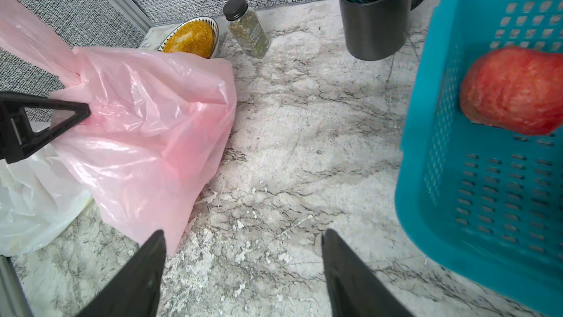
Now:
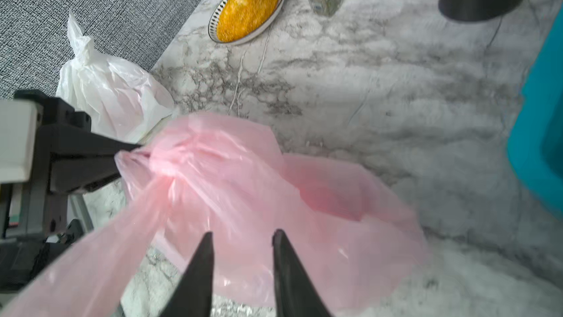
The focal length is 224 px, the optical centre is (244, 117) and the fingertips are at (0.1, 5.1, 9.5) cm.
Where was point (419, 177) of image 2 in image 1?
[350, 212]
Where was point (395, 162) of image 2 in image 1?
[329, 200]
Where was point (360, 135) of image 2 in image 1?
[298, 175]
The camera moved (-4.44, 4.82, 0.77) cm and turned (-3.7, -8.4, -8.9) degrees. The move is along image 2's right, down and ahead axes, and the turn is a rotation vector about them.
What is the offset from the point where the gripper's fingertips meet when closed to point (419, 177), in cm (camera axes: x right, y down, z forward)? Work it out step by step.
Match in image 1: (350, 212)
Lens distortion: small
Corrected for the turn = (350, 212) rotated by (3.7, 8.4, 8.9) degrees = (373, 221)
Parallax in x = 373 − 419 = -46 px
Pixels from centre = 373 − 244 = 129 px
Depth = (focal length × move right − pixels from centre × move ahead) ÷ parallax = (224 × (-4.44) − 129 × 0.77) ÷ (-46) = (-994.56 − 99.33) ÷ (-46) = -1093.89 ÷ (-46) = 23.8 cm
Right of the camera ≈ 18.8 cm
Down from the camera ≈ 6.0 cm
Offset = (right, down, depth) − fingertips = (18.8, 6.0, 23.8) − (0.1, 5.1, 9.5) = (18.7, 0.9, 14.3) cm
Between the fingers? no
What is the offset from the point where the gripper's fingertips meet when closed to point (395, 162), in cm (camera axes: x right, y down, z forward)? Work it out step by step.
Match in image 1: (329, 200)
Lens distortion: small
Corrected for the turn = (329, 200) rotated by (3.7, 8.4, 8.9) degrees = (352, 204)
Parallax in x = 352 − 395 = -43 px
Pixels from centre = 352 − 244 = 108 px
Depth = (focal length × move right − pixels from centre × move ahead) ÷ parallax = (224 × (-4.44) − 108 × 0.77) ÷ (-43) = (-994.56 − 83.16) ÷ (-43) = -1077.72 ÷ (-43) = 25.1 cm
Right of the camera ≈ 17.1 cm
Down from the camera ≈ 4.8 cm
Offset = (right, down, depth) − fingertips = (17.1, 4.8, 25.1) − (0.1, 5.1, 9.5) = (17.0, -0.3, 15.6) cm
Between the fingers? no
